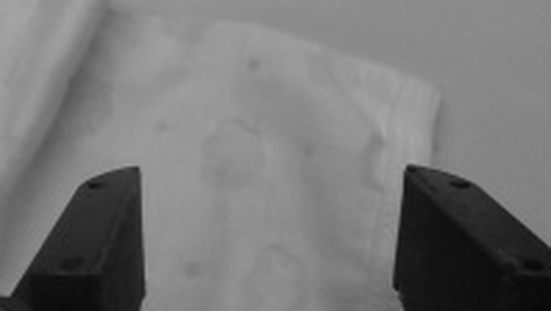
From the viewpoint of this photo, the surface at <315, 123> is 5.9 inches away.
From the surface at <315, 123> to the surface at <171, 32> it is 1.9 inches.
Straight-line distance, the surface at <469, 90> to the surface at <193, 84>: 2.7 inches.
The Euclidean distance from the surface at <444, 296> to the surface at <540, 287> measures 0.6 inches.
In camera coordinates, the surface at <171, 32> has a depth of 6.4 inches.
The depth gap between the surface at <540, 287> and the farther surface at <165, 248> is 2.3 inches.
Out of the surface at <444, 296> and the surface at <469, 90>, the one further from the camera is the surface at <469, 90>.
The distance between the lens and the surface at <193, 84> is 6.1 inches.
